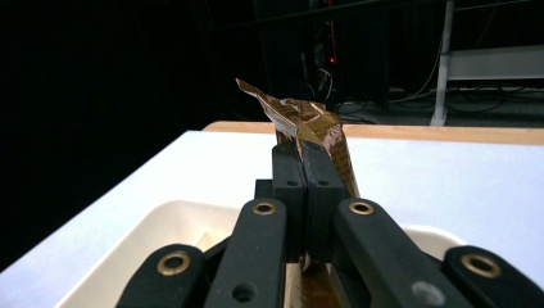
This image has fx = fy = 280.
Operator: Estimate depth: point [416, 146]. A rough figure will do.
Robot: 0.4 m, roughly.
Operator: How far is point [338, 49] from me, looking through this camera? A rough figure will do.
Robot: I'd say 1.9 m.
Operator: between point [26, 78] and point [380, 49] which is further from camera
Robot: The farther one is point [380, 49].
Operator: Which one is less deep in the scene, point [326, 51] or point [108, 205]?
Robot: Point [108, 205], I think.
